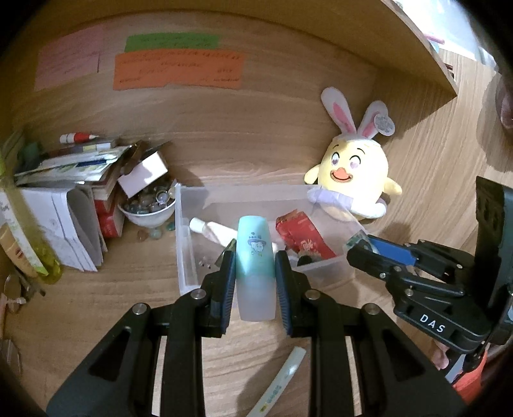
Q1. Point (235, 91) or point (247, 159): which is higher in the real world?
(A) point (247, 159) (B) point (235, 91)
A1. B

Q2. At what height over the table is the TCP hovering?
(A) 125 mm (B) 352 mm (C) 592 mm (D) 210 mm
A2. A

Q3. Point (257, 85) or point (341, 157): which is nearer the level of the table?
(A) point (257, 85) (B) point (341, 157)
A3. B

